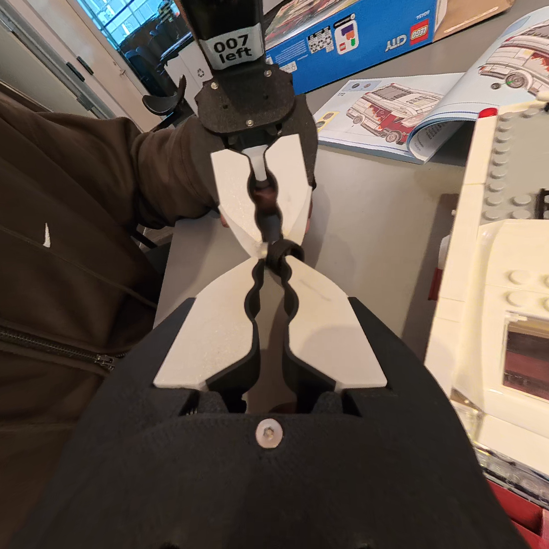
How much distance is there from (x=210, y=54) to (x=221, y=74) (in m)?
0.017

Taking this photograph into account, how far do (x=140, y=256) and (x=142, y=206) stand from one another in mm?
95

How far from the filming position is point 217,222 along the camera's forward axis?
1.063 feet

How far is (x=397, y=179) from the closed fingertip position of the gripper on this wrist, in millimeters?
166

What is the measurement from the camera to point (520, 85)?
16.2cm

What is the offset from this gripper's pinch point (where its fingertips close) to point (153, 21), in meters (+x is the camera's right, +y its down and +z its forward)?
(-1.721, -3.613, 3.146)

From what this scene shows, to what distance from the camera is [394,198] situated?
213 mm

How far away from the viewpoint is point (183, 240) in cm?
34.1

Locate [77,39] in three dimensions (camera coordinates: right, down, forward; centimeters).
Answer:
(-215.1, -257.3, 252.0)

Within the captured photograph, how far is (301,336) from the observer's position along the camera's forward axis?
0.078 m

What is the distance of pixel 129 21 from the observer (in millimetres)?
3362

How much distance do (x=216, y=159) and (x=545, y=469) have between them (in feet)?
0.676

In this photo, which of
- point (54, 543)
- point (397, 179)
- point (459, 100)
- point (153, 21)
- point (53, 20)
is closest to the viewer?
point (54, 543)

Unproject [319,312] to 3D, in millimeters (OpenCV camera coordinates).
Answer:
(17, 15, 88)

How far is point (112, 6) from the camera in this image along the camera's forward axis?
329.2cm

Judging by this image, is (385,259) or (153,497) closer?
(153,497)

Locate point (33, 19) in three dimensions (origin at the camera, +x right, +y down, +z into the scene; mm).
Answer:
(-2229, -2353, 2126)

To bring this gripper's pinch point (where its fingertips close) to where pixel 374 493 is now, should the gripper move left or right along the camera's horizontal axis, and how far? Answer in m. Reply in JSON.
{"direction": "right", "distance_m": 0.019}

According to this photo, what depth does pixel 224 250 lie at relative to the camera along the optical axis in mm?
286

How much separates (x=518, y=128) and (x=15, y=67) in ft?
11.787

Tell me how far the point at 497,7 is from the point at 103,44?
13.948 feet

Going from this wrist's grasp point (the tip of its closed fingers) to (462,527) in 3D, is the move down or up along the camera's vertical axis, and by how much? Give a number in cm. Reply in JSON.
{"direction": "down", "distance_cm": 5.1}

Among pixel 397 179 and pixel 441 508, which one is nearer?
pixel 441 508

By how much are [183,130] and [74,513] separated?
33.9 centimetres

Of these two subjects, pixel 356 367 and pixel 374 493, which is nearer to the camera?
pixel 374 493

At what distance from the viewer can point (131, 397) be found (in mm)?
60

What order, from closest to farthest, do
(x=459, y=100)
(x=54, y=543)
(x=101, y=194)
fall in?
(x=54, y=543) → (x=459, y=100) → (x=101, y=194)
